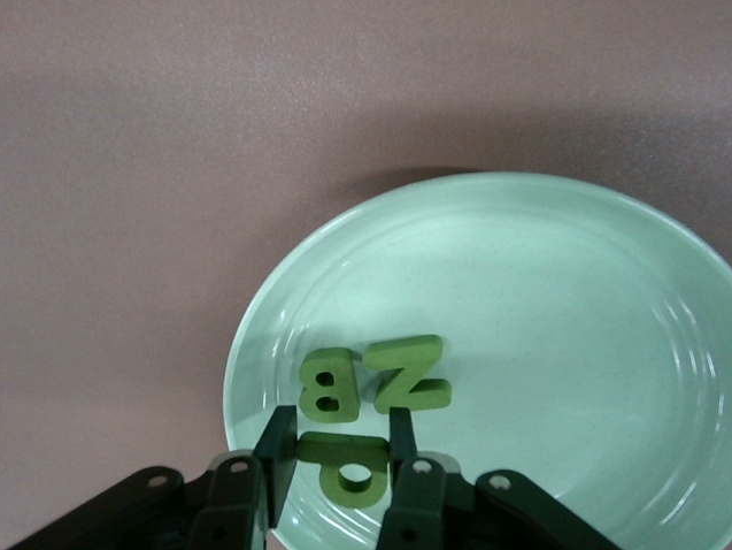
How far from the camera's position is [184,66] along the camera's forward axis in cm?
16.1

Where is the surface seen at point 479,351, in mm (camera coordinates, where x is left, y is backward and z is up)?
(-46, -178, -31)

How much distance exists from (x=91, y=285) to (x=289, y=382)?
0.317ft

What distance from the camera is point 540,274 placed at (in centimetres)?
16.5

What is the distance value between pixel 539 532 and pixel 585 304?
98 mm

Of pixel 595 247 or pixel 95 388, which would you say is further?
pixel 95 388

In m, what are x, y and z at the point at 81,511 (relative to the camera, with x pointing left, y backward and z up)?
(0.063, -0.098, -0.052)

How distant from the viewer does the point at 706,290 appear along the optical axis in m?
0.14

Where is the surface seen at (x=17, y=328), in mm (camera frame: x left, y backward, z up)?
(161, -205, -25)

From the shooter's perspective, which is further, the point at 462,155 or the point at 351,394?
the point at 351,394

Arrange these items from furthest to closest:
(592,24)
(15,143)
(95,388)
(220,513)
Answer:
(95,388) → (15,143) → (592,24) → (220,513)

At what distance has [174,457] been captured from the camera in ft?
0.72

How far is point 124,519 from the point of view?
9.5 centimetres

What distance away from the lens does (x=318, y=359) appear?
7.06 inches

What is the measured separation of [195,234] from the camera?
0.18m

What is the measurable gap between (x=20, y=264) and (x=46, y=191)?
3.8cm

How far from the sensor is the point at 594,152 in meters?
0.15

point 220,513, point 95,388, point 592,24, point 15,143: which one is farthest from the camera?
point 95,388

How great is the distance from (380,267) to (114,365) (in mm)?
135

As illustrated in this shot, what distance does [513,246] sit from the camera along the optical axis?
16.2cm

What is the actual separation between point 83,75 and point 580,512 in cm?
26.9

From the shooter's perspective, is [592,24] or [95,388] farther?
[95,388]
